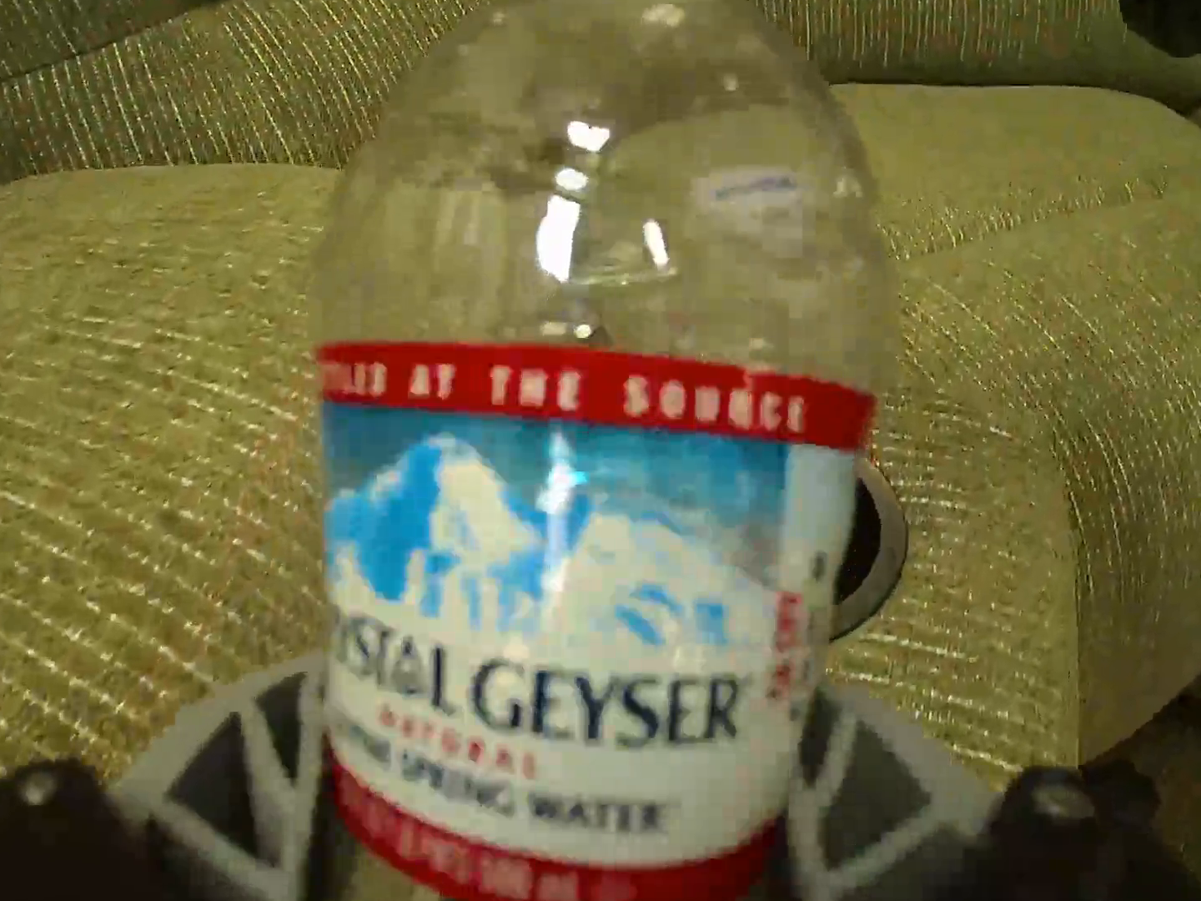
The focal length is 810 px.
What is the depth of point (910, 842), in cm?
7.7
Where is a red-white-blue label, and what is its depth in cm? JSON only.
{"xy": [564, 561], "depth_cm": 7.1}
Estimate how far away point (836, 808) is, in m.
0.085
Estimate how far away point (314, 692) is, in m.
0.098
